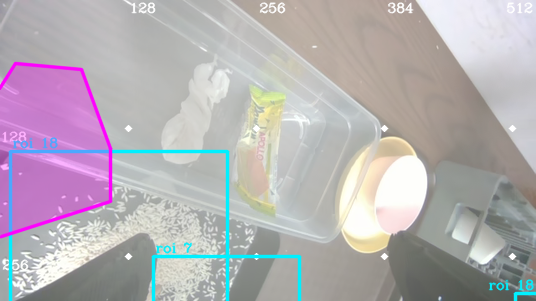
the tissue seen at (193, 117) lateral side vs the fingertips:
left
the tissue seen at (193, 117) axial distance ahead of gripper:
17 cm
